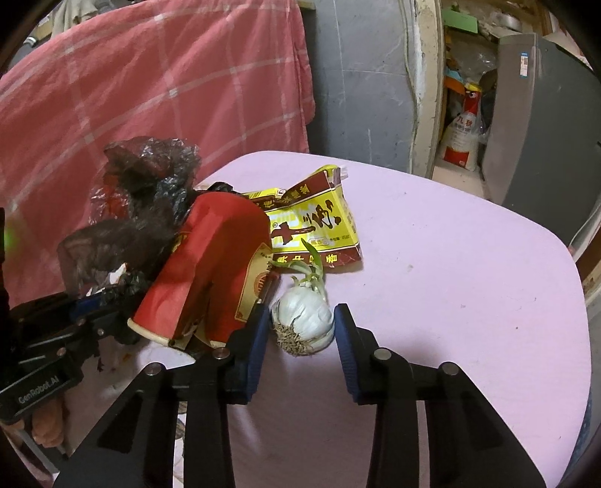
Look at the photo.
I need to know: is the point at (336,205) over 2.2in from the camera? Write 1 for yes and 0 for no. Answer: 1
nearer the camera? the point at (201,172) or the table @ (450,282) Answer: the table @ (450,282)
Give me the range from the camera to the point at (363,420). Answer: 3.3in
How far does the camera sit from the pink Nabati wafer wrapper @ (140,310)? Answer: not in view
